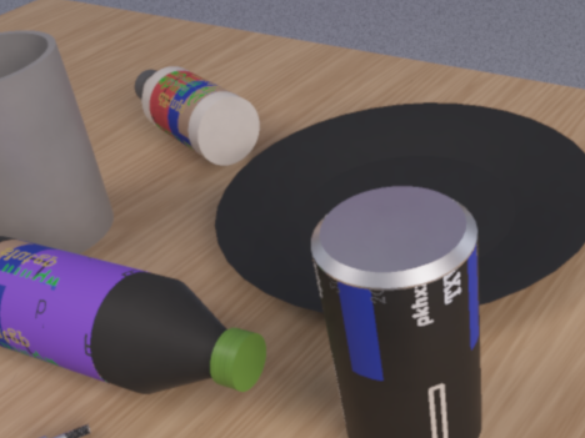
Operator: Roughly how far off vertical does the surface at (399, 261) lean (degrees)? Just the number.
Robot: 90
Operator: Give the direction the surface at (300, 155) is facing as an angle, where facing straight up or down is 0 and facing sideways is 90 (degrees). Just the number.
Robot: 19
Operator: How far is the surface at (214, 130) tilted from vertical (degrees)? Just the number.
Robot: 0
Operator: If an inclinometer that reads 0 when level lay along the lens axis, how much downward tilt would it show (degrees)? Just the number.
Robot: 33
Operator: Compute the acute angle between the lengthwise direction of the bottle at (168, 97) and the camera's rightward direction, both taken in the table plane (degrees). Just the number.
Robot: 54
